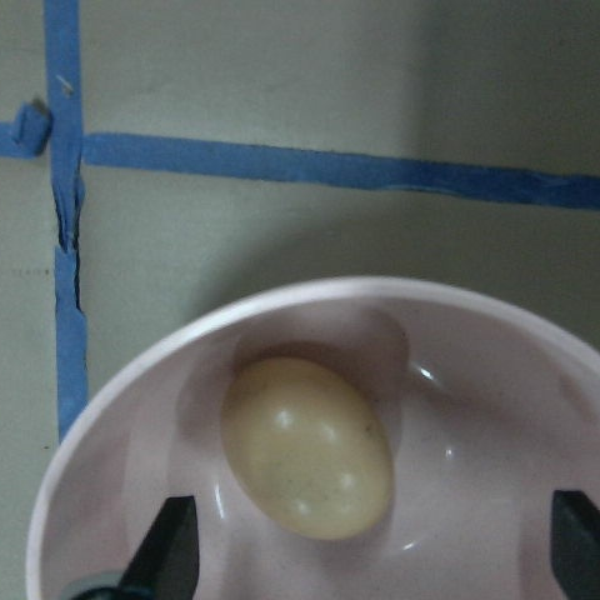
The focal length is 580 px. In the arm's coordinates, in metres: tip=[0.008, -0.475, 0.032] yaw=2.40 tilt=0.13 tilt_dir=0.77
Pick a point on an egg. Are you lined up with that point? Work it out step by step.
Egg: pixel (303, 436)
Spot straight below the gripper: (368, 504)
Error right in the picture ≈ -0.018 m
Error up in the picture ≈ 0.020 m
Picture right, in the arm's axes = (cos(yaw), sin(yaw)) = (cos(2.40), sin(2.40)) = (-0.737, 0.675)
Picture up, in the arm's axes = (-sin(yaw), cos(yaw)) = (-0.675, -0.737)
Move = error right · picture right + error up · picture up = -0.018 · (-0.737, 0.675) + 0.020 · (-0.675, -0.737) = (0.000, -0.027) m
Goal = tip + move = (0.008, -0.475) + (0.000, -0.027) = (0.008, -0.502) m
Length of the move = √(0.000² + (-0.027)²) = 0.027 m
Lined up (within 0.02 m)? 0.027 ≥ 0.02, so no
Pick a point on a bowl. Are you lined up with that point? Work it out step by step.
Bowl: pixel (503, 411)
Spot straight below the gripper: (368, 504)
Error right in the picture ≈ 0.041 m
Error up in the picture ≈ 0.020 m
Picture right, in the arm's axes = (cos(yaw), sin(yaw)) = (cos(2.40), sin(2.40)) = (-0.737, 0.675)
Picture up, in the arm's axes = (-sin(yaw), cos(yaw)) = (-0.675, -0.737)
Move = error right · picture right + error up · picture up = 0.041 · (-0.737, 0.675) + 0.020 · (-0.675, -0.737) = (-0.044, 0.013) m
Goal = tip + move = (0.008, -0.475) + (-0.044, 0.013) = (-0.036, -0.462) m
Length of the move = √((-0.044)² + 0.013²) = 0.046 m
Lined up (within 0.02 m)? 0.046 ≥ 0.02, so no
